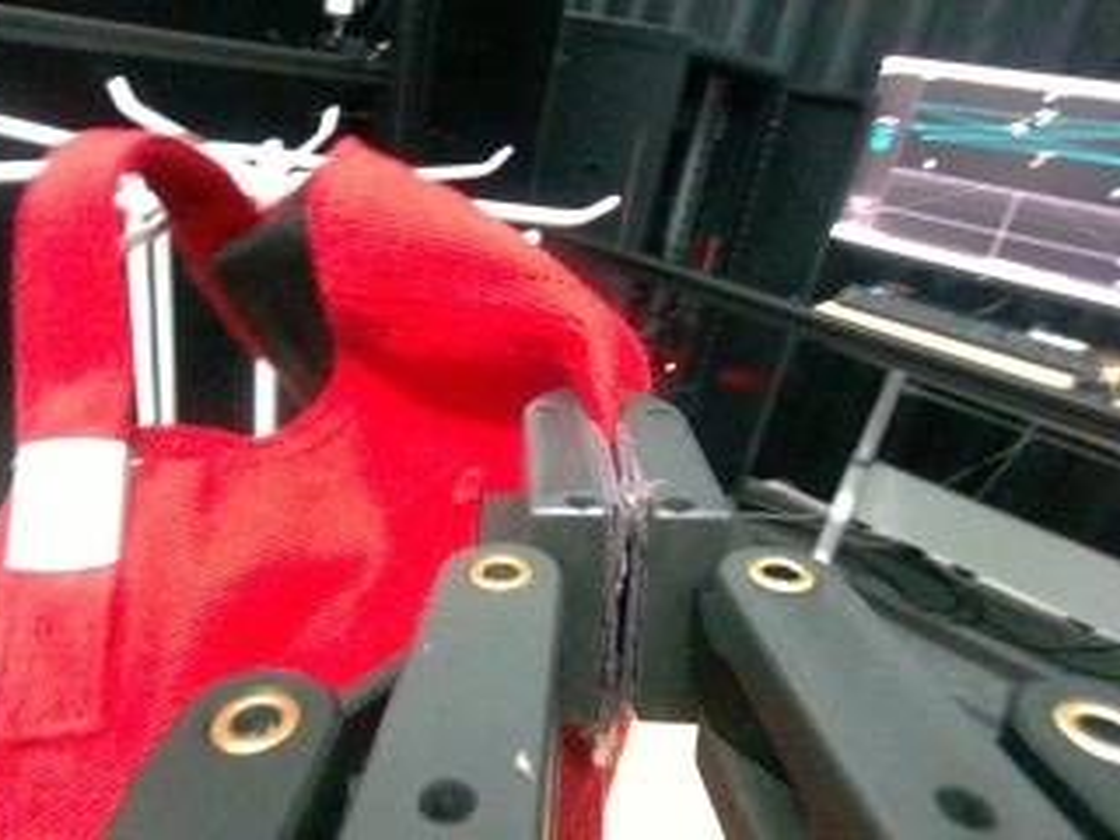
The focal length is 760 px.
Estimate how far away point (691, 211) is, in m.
2.111
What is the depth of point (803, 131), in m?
1.750
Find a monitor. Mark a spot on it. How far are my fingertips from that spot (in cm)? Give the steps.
Where the fingertips would meet: at (580, 463), depth ≈ 11.2 cm
Monitor: at (1058, 183), depth ≈ 134.2 cm
Ahead = object depth − fingertip depth = 134.2 − 11.2 = 123.0 cm
Right of the fingertips ≈ 94.9 cm
Down from the fingertips ≈ -42.5 cm
Straight-line distance = √(ahead² + right² + down²) = √(123.0² + 94.9² + (-42.5)²) = 161.1 cm
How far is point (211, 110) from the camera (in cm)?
133.0
